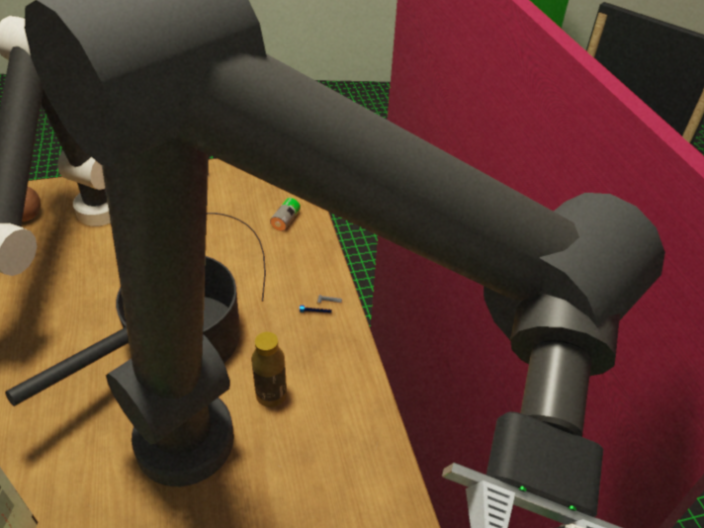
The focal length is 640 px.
[request] Please give distance of the bottle at x=269, y=371 from the spot at pixel x=296, y=193.
[reply] Around 45.9 centimetres, point to point.
[request] Give me the depth of the battery at x=285, y=214.
[reply] Looks like 115.1 centimetres.
[request] What depth would a depth sensor at the camera report for the bottle at x=269, y=371?
[reply] Approximately 84.1 centimetres.
